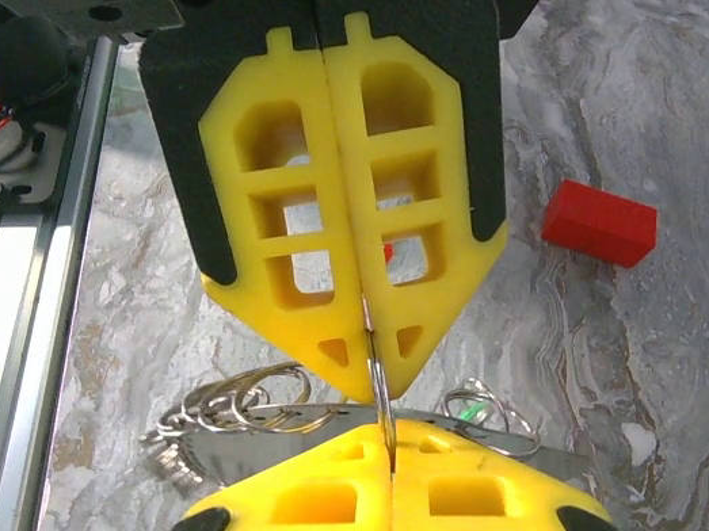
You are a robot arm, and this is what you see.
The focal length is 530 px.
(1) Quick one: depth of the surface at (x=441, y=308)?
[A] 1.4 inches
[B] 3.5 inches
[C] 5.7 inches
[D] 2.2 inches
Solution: [B] 3.5 inches
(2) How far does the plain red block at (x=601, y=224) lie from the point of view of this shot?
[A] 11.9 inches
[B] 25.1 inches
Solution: [A] 11.9 inches
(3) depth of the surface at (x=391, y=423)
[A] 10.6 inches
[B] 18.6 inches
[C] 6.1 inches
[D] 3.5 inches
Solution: [D] 3.5 inches
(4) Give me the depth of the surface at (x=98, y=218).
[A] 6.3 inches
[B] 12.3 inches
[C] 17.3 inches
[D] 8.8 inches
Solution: [B] 12.3 inches
